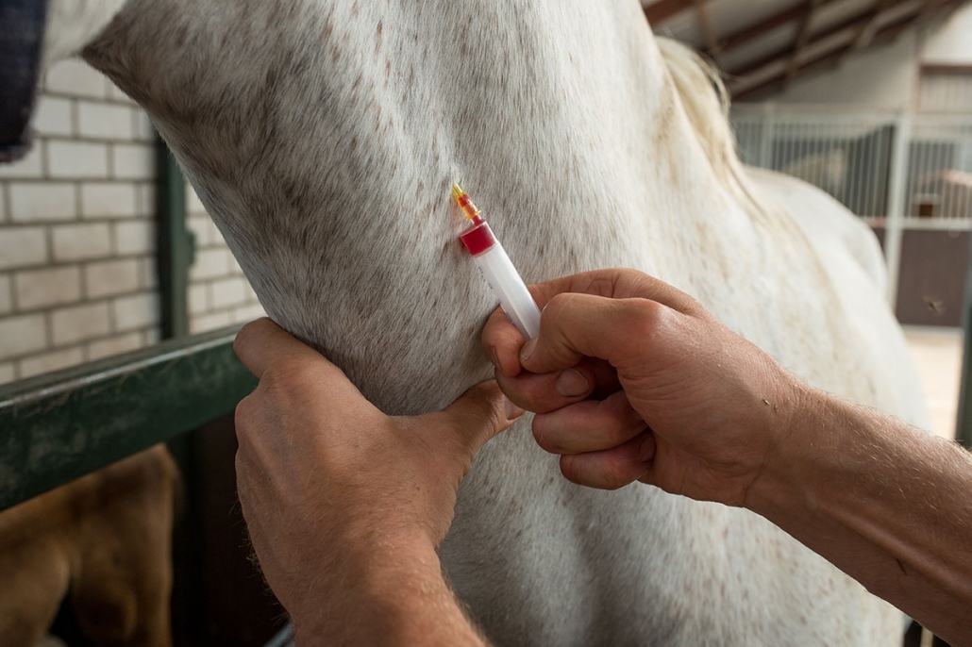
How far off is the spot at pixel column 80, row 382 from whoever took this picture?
Approximately 178 centimeters.
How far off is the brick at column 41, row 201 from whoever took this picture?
Approximately 304 centimeters.
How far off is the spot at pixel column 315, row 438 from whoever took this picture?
Approximately 111 centimeters.
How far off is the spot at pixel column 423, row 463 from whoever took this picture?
Approximately 114 centimeters.
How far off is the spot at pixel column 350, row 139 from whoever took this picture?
Approximately 106 centimeters.
